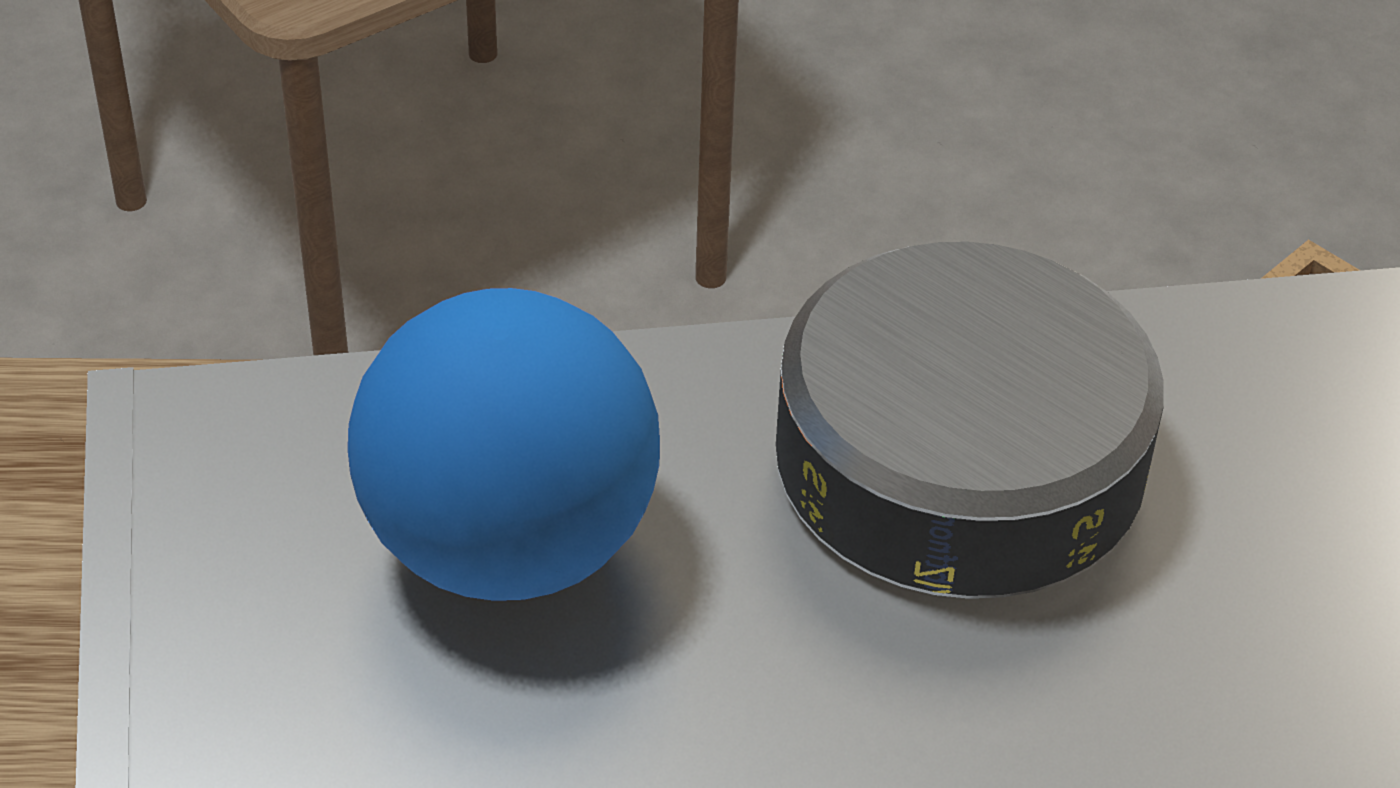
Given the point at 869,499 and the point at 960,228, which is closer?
the point at 869,499

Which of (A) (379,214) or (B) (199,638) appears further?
(A) (379,214)

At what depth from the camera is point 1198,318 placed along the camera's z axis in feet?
2.097

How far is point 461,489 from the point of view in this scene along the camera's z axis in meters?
0.528

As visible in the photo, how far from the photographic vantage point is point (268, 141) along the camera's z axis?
2.454 meters

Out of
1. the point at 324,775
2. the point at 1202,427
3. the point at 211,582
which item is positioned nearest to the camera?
the point at 324,775

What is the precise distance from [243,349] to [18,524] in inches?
37.69

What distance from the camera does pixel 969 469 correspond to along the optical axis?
556 millimetres

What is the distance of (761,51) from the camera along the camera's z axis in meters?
2.564

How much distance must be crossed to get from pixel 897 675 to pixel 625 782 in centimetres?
6.5

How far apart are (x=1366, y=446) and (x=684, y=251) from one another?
69.58 inches

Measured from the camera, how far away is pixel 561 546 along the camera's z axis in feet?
1.761

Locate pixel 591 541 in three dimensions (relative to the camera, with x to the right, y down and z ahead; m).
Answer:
(-0.022, 0.031, 0.541)

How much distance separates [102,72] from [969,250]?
5.833 feet

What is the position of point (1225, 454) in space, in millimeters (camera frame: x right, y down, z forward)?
(122, 14, 608)

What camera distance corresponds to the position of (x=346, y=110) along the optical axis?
2.488 metres

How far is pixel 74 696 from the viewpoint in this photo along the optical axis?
4.077 ft
